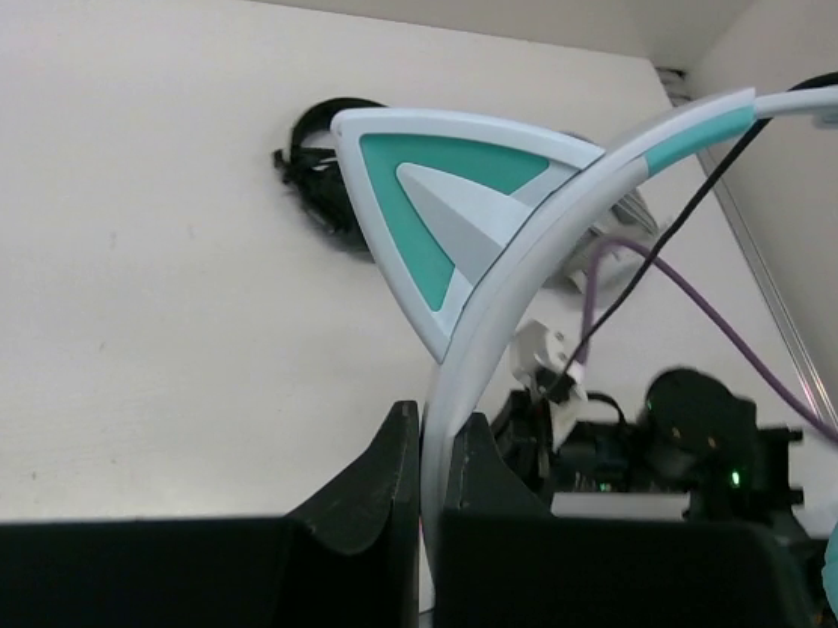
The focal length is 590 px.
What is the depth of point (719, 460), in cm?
38.2
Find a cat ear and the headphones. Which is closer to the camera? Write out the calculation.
Cat ear: pixel (445, 185), depth ~ 12.1 cm
Headphones: pixel (311, 167), depth ~ 57.5 cm
Depths: 12.1 < 57.5
Answer: cat ear
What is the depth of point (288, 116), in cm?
64.3
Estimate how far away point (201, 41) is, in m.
0.638
